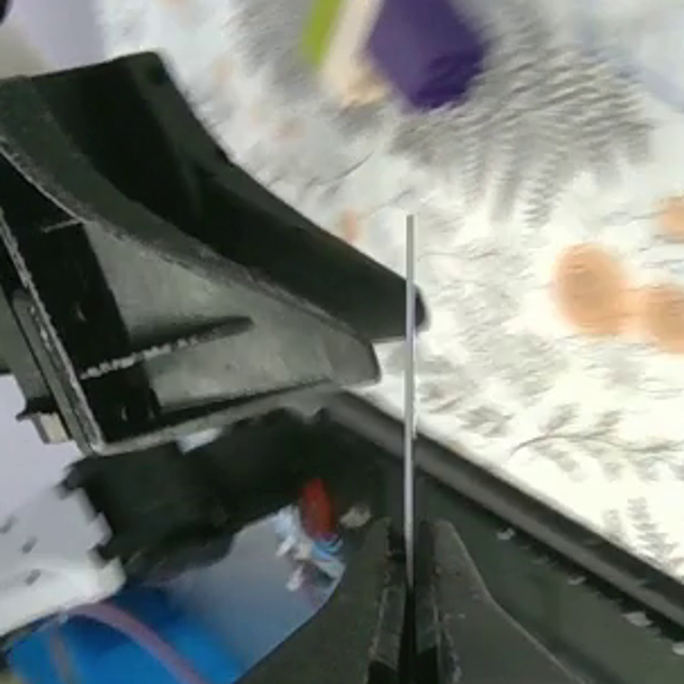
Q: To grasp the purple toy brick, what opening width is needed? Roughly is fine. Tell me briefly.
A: About 5 centimetres, judging by the image.
